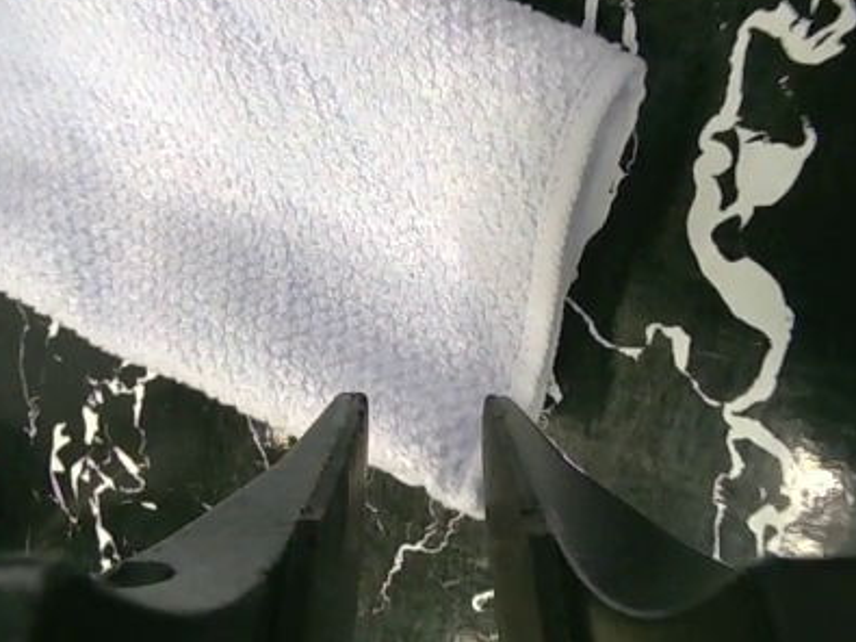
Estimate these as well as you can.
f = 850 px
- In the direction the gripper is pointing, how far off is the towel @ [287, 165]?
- approximately 71 millimeters
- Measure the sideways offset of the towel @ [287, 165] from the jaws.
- left: 32 millimeters
